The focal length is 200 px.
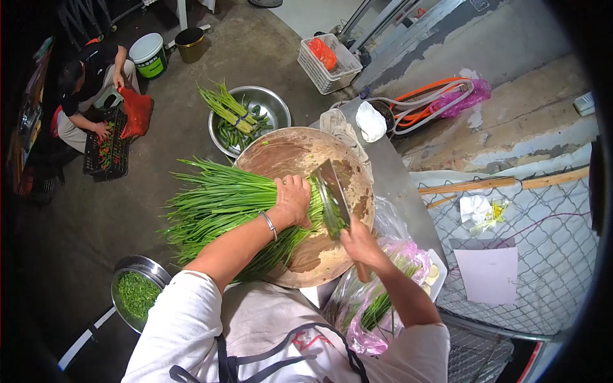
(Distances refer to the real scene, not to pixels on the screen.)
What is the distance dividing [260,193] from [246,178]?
66 millimetres

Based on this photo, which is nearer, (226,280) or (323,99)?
(226,280)

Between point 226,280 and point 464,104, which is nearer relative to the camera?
point 226,280

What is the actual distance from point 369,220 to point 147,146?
4.917 ft

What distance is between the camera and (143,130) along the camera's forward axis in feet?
3.340

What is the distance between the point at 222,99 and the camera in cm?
116.6

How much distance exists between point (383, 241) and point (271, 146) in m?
0.504

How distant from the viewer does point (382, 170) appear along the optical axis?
2.571 feet

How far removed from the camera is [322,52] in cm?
129.8

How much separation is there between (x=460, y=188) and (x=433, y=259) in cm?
36.7

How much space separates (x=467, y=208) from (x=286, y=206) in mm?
879

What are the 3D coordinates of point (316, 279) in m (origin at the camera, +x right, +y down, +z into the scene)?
(0.040, 0.277, 0.546)

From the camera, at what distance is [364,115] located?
2.365ft

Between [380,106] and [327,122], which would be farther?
[380,106]

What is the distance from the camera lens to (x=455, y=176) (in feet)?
2.343

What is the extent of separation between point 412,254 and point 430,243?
45.9 cm

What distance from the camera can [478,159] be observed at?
0.580 metres

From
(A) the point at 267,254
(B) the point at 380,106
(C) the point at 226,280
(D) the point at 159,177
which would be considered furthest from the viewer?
(B) the point at 380,106

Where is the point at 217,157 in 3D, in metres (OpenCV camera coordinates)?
(-0.560, -0.197, 1.199)

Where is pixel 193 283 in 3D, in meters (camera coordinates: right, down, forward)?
(-0.142, 0.124, 0.204)

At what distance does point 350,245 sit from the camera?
40.3 cm

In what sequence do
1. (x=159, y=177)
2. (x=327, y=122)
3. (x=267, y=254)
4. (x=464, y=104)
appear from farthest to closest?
(x=159, y=177) > (x=464, y=104) > (x=327, y=122) > (x=267, y=254)

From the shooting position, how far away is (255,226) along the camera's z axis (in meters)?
0.336
